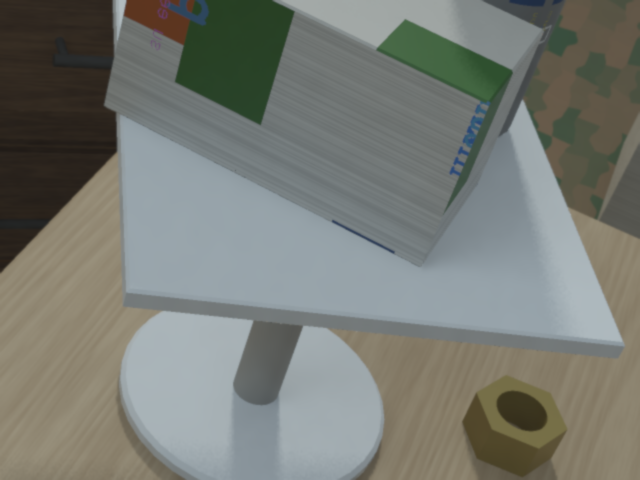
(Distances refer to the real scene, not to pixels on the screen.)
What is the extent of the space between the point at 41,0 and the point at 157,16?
71.8 centimetres

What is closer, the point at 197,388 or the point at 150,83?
the point at 150,83

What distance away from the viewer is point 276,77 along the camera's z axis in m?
0.451

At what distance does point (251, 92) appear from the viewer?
0.458 metres

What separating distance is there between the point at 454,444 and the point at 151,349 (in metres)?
0.144

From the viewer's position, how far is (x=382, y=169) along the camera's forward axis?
0.452 metres

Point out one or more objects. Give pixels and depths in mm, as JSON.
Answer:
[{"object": "box", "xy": [332, 100], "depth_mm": 447}]

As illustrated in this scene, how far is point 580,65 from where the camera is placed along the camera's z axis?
268.1 centimetres

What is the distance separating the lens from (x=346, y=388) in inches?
24.38

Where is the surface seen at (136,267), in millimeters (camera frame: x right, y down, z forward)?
(-57, 9, 428)

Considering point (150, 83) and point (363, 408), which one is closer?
point (150, 83)

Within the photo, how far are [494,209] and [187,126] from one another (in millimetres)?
118

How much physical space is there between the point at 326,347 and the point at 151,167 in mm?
193

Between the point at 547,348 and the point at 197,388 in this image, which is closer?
the point at 547,348

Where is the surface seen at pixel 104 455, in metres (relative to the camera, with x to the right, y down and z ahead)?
(-0.089, 0.089, 0.563)

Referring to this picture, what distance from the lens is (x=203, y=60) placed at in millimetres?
460

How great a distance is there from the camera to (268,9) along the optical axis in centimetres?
43.9

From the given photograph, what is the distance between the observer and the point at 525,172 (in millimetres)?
530
